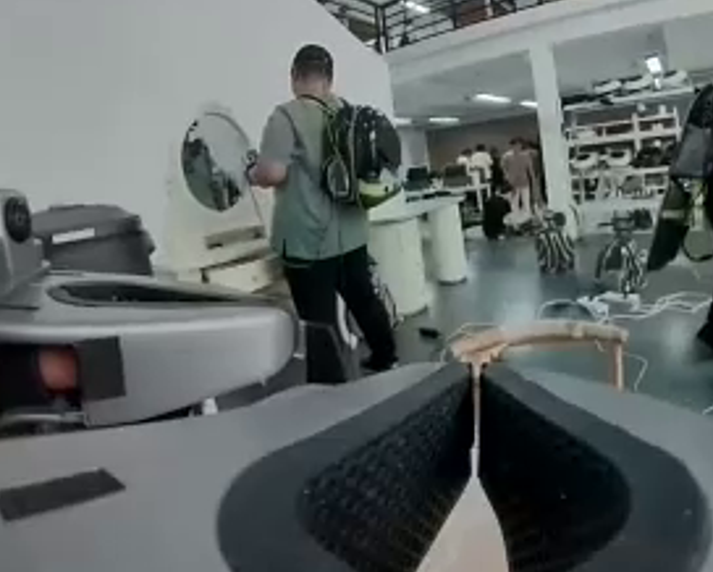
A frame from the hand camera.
**Determine whether point (606, 310) is positioned farther from the camera than point (108, 240). Return a boolean.**
true

**Determine whether point (672, 274) is positioned farther from the camera than point (142, 198). Return a boolean.**
true

**Determine whether point (467, 284) is positioned farther from the camera than point (355, 174). Return a boolean.**
true

**What's the camera's distance to point (205, 59)?**
2.24 meters

**Can you measure point (355, 174) to point (672, 274)?**
2.52 meters

